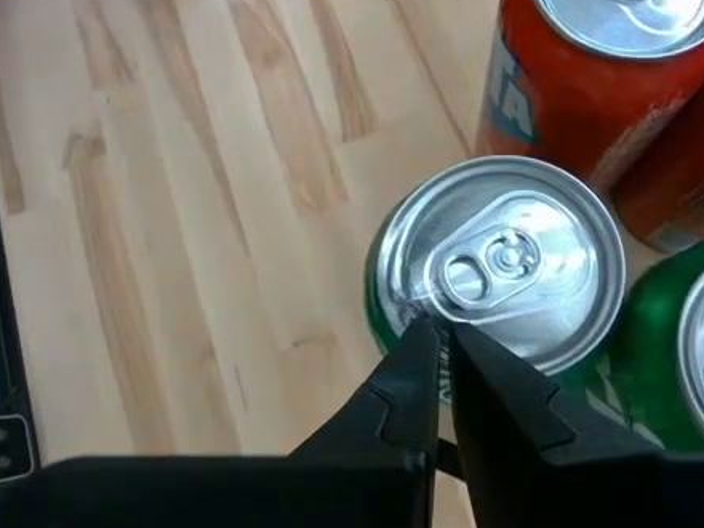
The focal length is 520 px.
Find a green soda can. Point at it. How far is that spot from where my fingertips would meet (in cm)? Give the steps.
Where the fingertips would meet: pixel (454, 348), depth: about 10.9 cm
Green soda can: pixel (495, 288), depth: about 11.5 cm
Ahead = object depth - fingertip depth = 11.5 - 10.9 = 0.6 cm
Right of the fingertips: about 1.0 cm
Down from the fingertips: about -1.2 cm
Straight-line distance = sqrt(ahead^2 + right^2 + down^2) = sqrt(0.6^2 + 1.0^2 + (-1.2)^2) = 1.7 cm
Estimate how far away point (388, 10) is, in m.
0.454
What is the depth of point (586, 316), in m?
0.116
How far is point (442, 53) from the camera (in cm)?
44.0
